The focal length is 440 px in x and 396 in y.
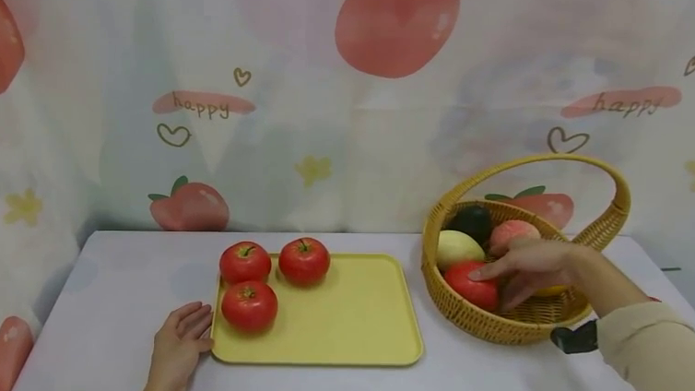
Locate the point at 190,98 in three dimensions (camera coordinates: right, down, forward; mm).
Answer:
(-232, -160, 631)

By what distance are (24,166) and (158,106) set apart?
0.232 metres

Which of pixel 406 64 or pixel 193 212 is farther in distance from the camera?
pixel 193 212

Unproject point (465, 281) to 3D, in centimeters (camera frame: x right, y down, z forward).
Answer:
(16.4, 13.8, 68.7)

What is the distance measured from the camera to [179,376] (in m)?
0.516

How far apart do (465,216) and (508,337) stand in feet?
0.712

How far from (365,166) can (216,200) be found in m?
0.281

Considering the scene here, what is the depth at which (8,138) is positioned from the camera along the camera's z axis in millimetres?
566

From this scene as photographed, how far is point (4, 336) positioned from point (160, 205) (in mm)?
336

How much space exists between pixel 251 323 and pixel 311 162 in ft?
0.956

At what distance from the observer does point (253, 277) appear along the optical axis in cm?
69.1

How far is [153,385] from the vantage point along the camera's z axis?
49.2 centimetres

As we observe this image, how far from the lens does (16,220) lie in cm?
59.0

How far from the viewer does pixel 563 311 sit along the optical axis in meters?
0.748

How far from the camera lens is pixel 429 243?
690 millimetres

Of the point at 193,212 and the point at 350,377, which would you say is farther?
the point at 193,212

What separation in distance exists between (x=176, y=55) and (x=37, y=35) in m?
0.195

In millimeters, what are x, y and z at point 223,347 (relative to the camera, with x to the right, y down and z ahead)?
(-181, 250, 632)

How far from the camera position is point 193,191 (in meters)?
0.778

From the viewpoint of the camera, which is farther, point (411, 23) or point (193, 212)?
point (193, 212)

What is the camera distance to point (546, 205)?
2.759ft
